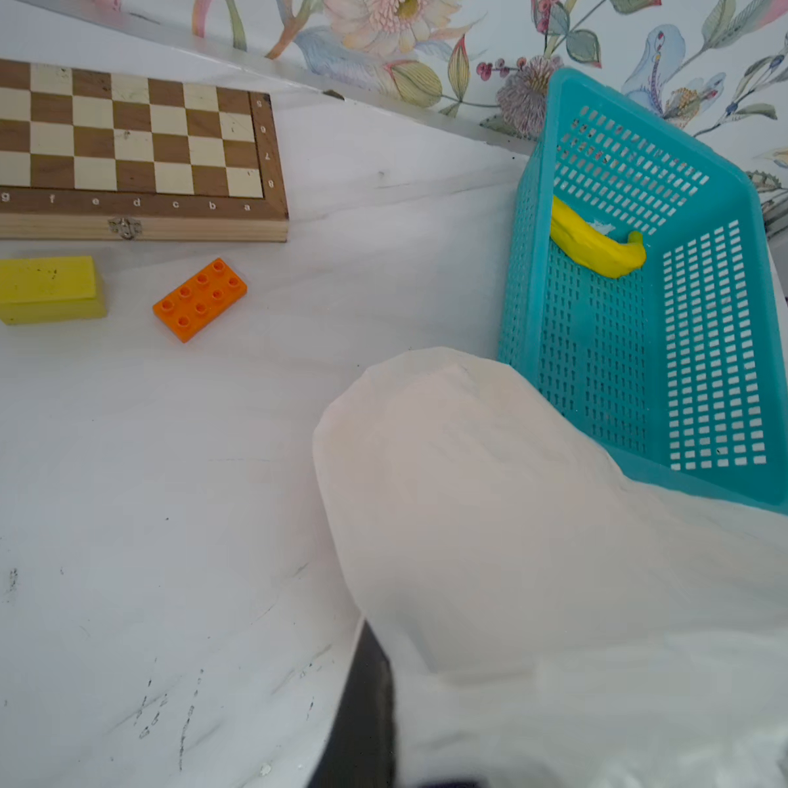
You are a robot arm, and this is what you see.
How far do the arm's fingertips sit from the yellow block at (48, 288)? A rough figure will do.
0.31 m.

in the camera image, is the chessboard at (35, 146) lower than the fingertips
No.

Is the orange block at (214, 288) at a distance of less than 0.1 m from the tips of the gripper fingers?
No.

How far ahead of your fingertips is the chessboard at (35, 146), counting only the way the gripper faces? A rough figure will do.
0.28 m.

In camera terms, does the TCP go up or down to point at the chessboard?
Up.

